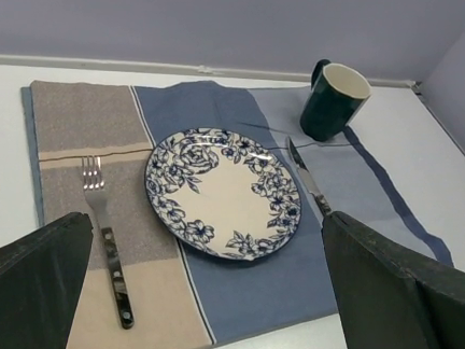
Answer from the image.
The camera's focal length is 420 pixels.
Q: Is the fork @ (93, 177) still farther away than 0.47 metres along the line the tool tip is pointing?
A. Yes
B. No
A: B. No
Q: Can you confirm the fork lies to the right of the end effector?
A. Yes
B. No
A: B. No
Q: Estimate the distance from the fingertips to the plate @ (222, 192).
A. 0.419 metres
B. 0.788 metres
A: A. 0.419 metres
